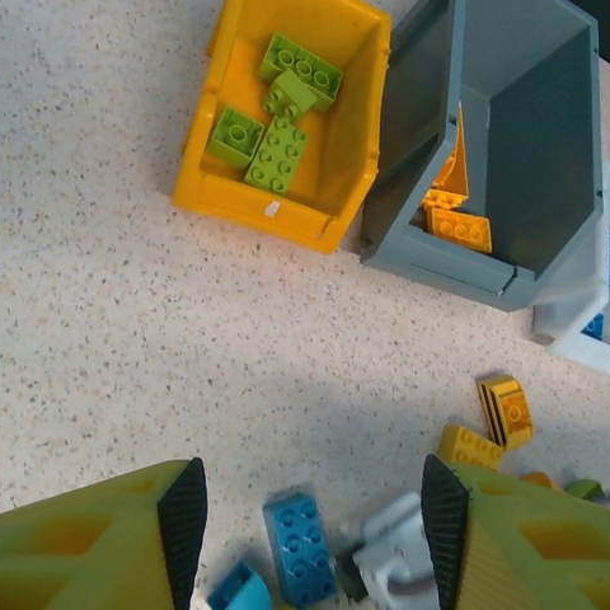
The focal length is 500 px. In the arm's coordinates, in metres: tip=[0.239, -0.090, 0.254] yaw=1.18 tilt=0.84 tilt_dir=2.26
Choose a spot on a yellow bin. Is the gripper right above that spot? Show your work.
Yellow bin: at (221, 191)
Going straight down, the gripper lands at: (137, 443)
Offset right in the picture ≈ 0.034 m
Offset up in the picture ≈ 0.159 m
Picture right, in the arm's axes = (cos(yaw), sin(yaw)) = (cos(1.18), sin(1.18)) = (0.381, 0.925)
Picture up, in the arm's axes = (-sin(yaw), cos(yaw)) = (-0.925, 0.381)
Move = offset right × picture right + offset up × picture up = 0.034 × (0.381, 0.925) + 0.159 × (-0.925, 0.381) = (-0.134, 0.092) m
Goal = tip + move = (0.239, -0.090) + (-0.134, 0.092) = (0.105, 0.002) m
Length of the move = √((-0.134)² + 0.092²) = 0.163 m
Lined up (within 0.02 m)? 0.163 ≥ 0.02, so no
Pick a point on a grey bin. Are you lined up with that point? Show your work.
Grey bin: at (538, 140)
Going straight down, the gripper lands at: (137, 443)
Offset right in the picture ≈ 0.309 m
Offset up in the picture ≈ 0.257 m
Picture right, in the arm's axes = (cos(yaw), sin(yaw)) = (cos(1.18), sin(1.18)) = (0.381, 0.925)
Picture up, in the arm's axes = (-sin(yaw), cos(yaw)) = (-0.925, 0.381)
Move = offset right × picture right + offset up × picture up = 0.309 × (0.381, 0.925) + 0.257 × (-0.925, 0.381) = (-0.120, 0.384) m
Goal = tip + move = (0.239, -0.090) + (-0.120, 0.384) = (0.119, 0.294) m
Length of the move = √((-0.120)² + 0.384²) = 0.402 m
Lined up (within 0.02 m)? 0.402 ≥ 0.02, so no
